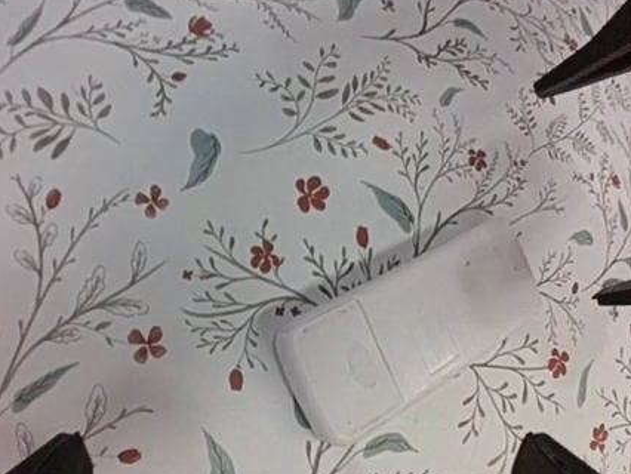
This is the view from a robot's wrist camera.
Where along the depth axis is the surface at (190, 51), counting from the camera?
21.0cm.
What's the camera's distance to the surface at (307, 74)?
23.2cm.
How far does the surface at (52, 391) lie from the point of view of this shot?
15.6cm.
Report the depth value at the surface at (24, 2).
18.1cm.
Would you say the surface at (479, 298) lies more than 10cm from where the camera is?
Yes.
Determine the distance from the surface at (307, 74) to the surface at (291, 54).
1.3cm.
